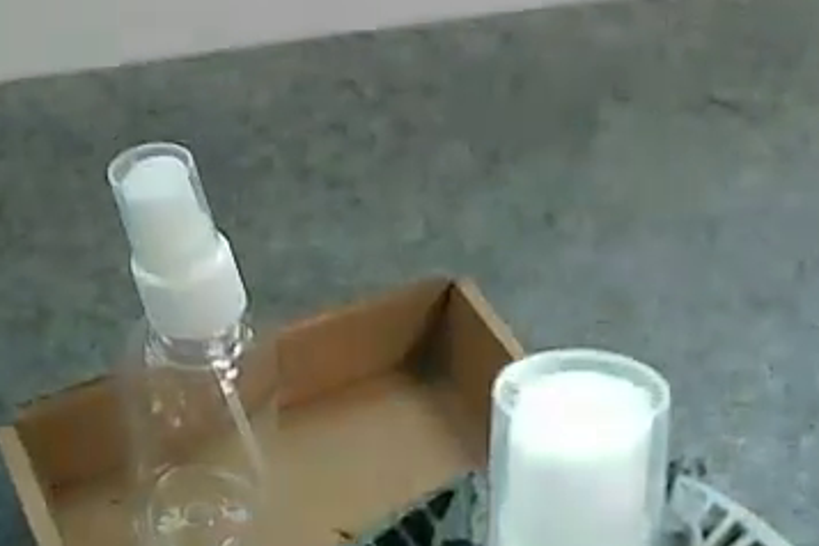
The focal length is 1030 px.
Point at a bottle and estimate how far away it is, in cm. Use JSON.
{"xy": [198, 384], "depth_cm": 25.3}
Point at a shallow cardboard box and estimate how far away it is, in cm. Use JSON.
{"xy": [381, 381], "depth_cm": 37.1}
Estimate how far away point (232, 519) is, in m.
0.326
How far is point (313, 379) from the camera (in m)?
0.353
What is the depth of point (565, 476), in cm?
11.0
